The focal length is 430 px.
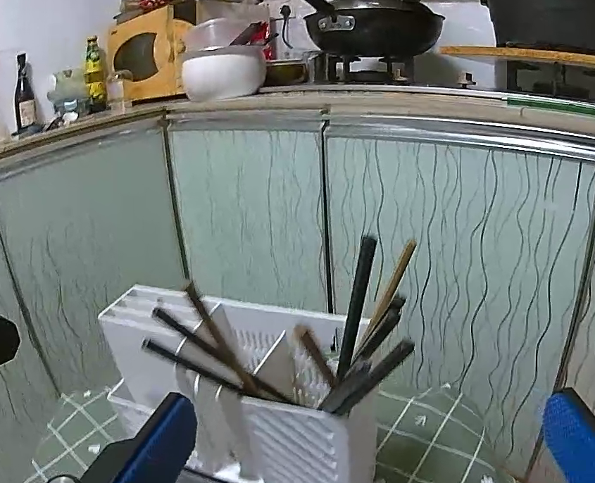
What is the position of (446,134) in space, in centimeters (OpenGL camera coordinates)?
(21.1, 16.0, -59.0)

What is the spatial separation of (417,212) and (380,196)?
2.68 inches

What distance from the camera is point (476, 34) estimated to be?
3.275ft

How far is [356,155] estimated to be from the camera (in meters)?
0.70

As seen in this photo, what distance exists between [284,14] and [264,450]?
139.5 cm

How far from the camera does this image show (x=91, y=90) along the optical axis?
1.27 meters

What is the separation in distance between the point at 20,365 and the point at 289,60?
93.5 cm

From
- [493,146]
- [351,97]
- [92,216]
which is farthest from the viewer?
[92,216]

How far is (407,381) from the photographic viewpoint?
2.580ft

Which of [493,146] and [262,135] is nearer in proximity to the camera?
[493,146]

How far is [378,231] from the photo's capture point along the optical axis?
2.361 ft

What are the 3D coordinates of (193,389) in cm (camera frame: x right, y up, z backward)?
(-8.3, -11.1, -31.4)

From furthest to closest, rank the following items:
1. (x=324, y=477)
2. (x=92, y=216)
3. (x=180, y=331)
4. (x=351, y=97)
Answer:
(x=92, y=216)
(x=351, y=97)
(x=324, y=477)
(x=180, y=331)

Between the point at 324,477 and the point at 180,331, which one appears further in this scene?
the point at 324,477

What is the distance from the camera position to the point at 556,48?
61.7cm

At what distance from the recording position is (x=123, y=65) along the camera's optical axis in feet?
4.16

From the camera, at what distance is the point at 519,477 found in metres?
0.69

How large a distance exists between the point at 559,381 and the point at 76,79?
5.077 feet

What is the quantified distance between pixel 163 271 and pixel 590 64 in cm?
103.5

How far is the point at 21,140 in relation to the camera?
70.8cm

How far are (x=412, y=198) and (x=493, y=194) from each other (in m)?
0.13

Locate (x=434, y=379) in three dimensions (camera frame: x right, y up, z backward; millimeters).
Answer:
(251, -256, -744)

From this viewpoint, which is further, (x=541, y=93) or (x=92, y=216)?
(x=92, y=216)
